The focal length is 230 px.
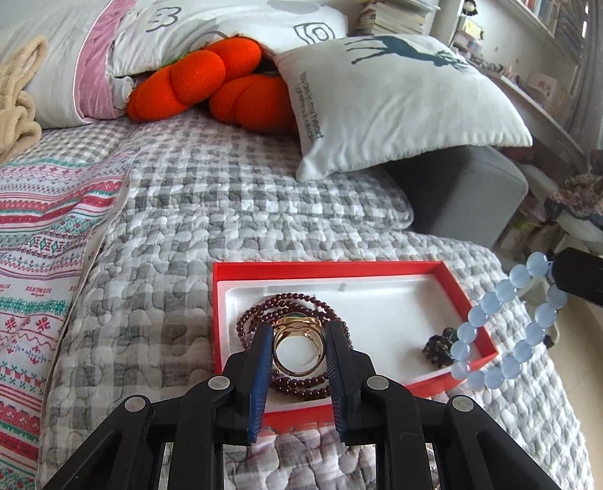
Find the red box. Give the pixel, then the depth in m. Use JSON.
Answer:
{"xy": [453, 290], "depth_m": 0.198}

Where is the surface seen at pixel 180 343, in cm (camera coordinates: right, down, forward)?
(-8.5, 6.2, 17.3)

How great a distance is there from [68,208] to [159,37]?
0.541m

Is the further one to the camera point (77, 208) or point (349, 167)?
point (349, 167)

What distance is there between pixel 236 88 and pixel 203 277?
476 mm

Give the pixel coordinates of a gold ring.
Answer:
(299, 348)

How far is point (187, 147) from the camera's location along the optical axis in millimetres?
432

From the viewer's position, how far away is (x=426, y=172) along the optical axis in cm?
40.8

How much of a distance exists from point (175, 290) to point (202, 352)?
5.9 cm

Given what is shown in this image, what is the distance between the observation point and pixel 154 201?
12.24 inches

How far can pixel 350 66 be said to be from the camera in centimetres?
36.7

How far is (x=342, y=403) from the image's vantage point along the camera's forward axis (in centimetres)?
7.3

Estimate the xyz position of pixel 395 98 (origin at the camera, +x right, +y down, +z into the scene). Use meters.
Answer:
(0.134, -0.224, 0.340)

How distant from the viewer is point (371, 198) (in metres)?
0.413

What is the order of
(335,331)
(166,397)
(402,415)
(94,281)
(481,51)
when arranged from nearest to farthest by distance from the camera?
1. (402,415)
2. (335,331)
3. (166,397)
4. (94,281)
5. (481,51)

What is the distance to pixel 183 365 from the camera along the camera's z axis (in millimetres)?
162

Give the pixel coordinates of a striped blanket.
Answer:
[41,234]

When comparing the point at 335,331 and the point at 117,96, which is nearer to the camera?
the point at 335,331

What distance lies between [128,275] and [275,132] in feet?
1.410

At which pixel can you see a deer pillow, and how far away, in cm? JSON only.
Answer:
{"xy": [396, 98], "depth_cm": 34.0}

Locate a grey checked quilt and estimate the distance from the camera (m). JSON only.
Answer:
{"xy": [169, 264], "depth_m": 0.221}

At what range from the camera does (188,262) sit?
0.227 metres

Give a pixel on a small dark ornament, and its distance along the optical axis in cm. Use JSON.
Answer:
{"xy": [439, 345], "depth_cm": 15.7}
